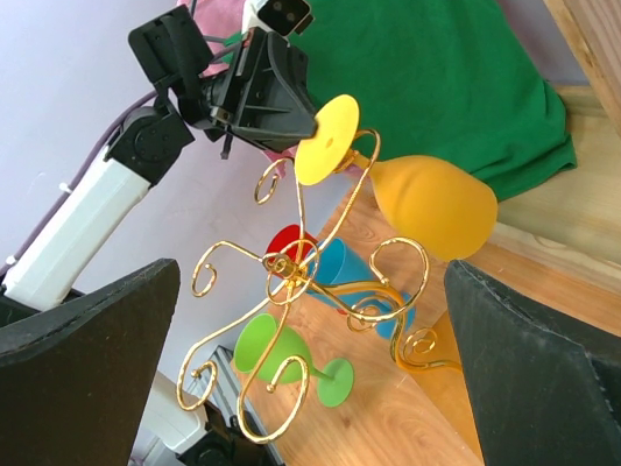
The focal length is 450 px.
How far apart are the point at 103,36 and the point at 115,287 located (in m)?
0.76

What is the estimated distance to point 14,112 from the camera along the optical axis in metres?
0.72

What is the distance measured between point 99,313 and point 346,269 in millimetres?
483

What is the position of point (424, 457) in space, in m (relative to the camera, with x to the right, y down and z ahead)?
(0.137, 0.268, 0.545)

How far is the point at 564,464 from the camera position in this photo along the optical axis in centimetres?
7.7

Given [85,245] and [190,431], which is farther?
[190,431]

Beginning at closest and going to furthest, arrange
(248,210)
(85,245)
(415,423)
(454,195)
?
(454,195)
(85,245)
(415,423)
(248,210)

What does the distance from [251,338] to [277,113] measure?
36.2 cm

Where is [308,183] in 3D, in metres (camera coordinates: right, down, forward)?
(-0.001, -0.037, 0.340)

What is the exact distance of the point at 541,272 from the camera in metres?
0.55

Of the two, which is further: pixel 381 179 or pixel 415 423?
pixel 415 423

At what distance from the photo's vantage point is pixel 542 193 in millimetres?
601

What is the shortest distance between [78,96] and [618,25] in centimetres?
75.5

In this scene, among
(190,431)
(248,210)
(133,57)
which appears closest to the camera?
(190,431)

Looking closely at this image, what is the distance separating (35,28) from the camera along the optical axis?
69.8 cm

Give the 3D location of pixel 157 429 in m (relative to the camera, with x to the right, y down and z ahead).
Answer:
(-0.199, 0.256, 0.610)

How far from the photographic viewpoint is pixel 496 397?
0.349 ft

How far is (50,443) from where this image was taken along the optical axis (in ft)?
0.29

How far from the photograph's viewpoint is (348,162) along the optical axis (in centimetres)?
33.0

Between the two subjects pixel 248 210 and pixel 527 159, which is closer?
pixel 527 159

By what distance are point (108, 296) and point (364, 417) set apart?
592 mm

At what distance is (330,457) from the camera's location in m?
0.65

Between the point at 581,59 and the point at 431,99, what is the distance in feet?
1.00
